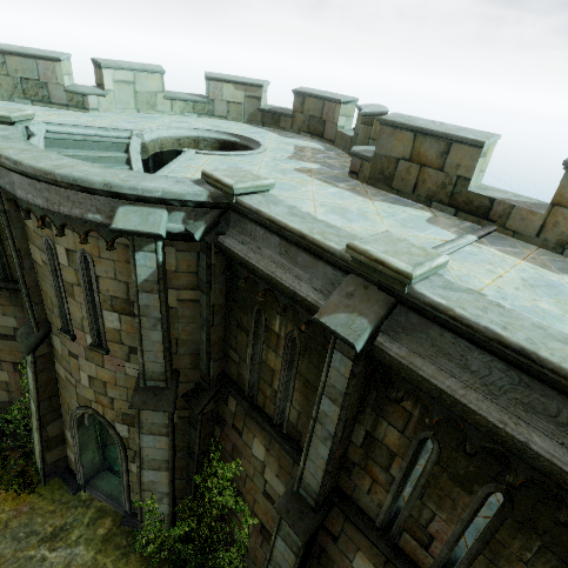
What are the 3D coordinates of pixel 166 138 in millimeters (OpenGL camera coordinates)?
(-3587, 4481, -11755)

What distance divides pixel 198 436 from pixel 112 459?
5.78m

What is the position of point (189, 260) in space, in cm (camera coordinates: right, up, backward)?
(-186, 47, -756)

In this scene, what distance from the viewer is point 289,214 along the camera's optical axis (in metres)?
6.00

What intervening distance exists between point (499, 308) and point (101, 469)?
13.2 m

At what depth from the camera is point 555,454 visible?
142 inches

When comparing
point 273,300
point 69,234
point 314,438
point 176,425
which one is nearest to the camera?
point 314,438

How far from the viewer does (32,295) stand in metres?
9.45

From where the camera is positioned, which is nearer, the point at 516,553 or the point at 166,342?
the point at 516,553

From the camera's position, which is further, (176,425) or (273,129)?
(273,129)

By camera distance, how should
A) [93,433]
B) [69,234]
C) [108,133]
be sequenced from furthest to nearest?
1. [93,433]
2. [108,133]
3. [69,234]

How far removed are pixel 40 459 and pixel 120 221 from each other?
9.35 meters

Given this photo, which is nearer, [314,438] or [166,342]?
[314,438]

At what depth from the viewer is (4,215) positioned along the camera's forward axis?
8351 millimetres

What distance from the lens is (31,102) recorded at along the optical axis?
1229cm

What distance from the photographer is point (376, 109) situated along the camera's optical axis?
9352mm

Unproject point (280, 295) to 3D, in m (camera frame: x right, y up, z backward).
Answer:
(-0.05, -0.21, -6.57)

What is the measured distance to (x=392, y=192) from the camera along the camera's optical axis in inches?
332

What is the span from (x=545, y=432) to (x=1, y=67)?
16.0 m

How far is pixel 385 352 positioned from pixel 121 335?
6269 mm

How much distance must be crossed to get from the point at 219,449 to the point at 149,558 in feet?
13.2

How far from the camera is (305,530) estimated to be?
6.78m

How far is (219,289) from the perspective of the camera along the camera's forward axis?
785 centimetres
